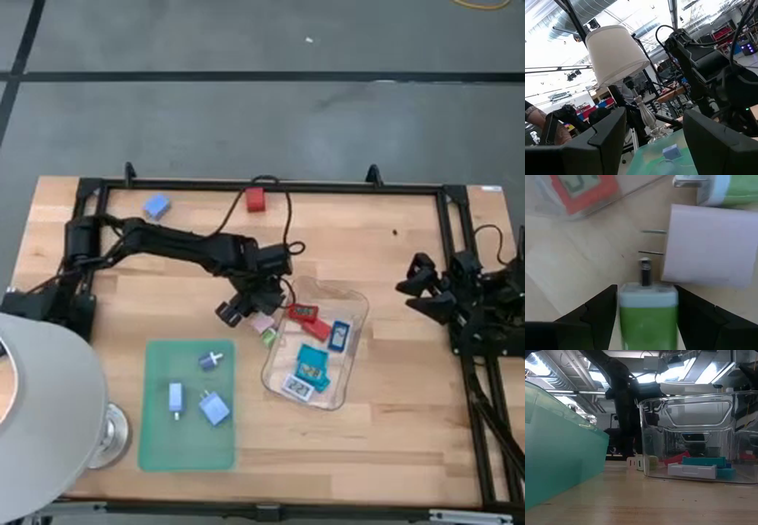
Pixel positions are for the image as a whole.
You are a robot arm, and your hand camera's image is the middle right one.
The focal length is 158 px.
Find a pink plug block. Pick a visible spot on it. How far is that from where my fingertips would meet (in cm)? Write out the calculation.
Where the fingertips would meet: at (644, 291), depth ~ 11.0 cm
Pink plug block: at (710, 245), depth ~ 7.9 cm
Ahead = object depth - fingertip depth = 7.9 - 11.0 = -3.1 cm
Right of the fingertips ~ 3.1 cm
Down from the fingertips ~ -2.8 cm
Distance = sqrt(ahead**2 + right**2 + down**2) = sqrt((-3.1)**2 + 3.1**2 + (-2.8)**2) = 5.2 cm
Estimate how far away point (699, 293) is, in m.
0.109
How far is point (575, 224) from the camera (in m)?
0.118
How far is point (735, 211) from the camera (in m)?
0.079
